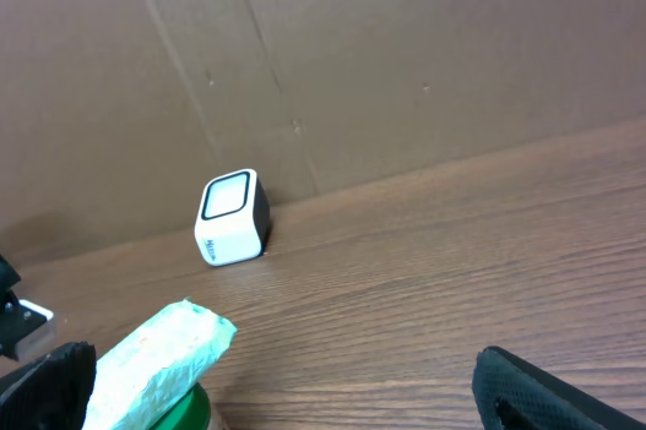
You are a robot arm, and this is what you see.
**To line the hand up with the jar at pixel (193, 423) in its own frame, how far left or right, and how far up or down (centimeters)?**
left 5.5 centimeters and down 13.4 centimeters

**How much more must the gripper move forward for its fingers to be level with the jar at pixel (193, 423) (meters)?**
0.089 meters

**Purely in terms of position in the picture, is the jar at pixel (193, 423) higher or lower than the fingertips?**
lower

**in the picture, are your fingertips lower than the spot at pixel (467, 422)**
no

